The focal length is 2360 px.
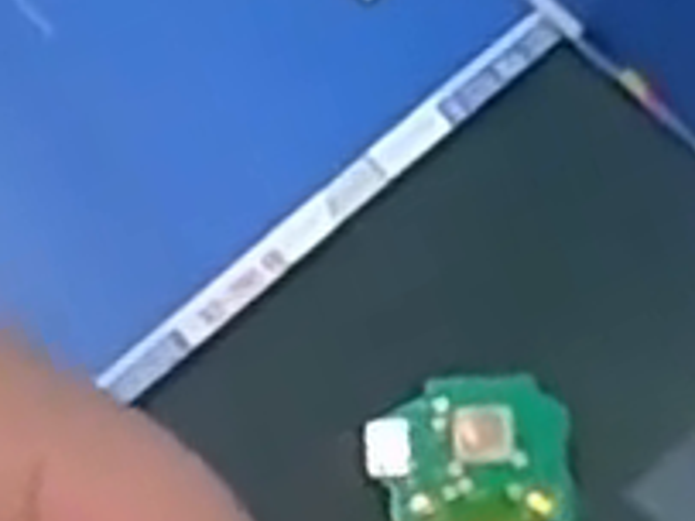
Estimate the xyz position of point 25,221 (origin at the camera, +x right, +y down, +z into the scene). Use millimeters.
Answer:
(-43, -5, 313)

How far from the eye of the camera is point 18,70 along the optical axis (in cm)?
31.9

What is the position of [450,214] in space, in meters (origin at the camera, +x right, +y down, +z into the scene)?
(0.014, -0.006, 0.318)

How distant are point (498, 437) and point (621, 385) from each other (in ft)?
0.07

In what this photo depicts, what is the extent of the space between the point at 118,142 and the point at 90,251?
0.62 inches

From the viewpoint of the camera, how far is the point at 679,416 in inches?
12.24

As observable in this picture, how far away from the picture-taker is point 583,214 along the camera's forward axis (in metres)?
0.32

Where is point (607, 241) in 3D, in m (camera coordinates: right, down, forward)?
(0.035, -0.002, 0.317)

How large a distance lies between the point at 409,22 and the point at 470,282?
38mm

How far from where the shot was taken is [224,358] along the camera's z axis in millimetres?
310

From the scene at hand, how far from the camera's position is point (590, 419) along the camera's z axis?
1.015 feet

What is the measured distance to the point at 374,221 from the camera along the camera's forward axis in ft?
1.04

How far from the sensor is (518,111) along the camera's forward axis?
0.32 metres

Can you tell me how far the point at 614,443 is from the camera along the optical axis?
0.31 meters

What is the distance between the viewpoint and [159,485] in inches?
9.45
